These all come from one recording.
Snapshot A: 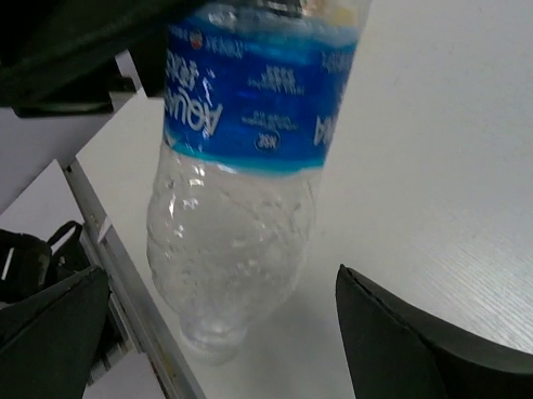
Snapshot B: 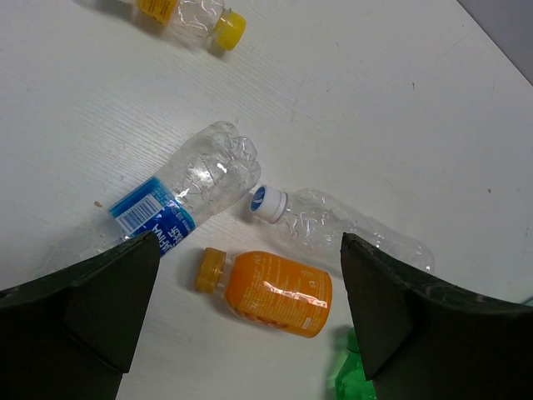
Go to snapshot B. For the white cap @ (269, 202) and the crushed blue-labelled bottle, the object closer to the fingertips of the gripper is the crushed blue-labelled bottle.
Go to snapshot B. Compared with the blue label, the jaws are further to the right in the image.
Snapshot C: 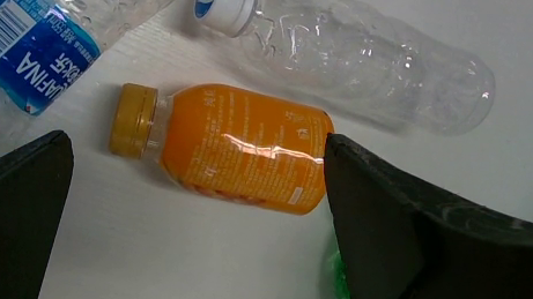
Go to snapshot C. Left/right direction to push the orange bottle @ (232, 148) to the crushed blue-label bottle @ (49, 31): left.
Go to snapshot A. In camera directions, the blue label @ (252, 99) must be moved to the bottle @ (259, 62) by 0.2 cm right, 0.9 cm up and 0.6 cm back.
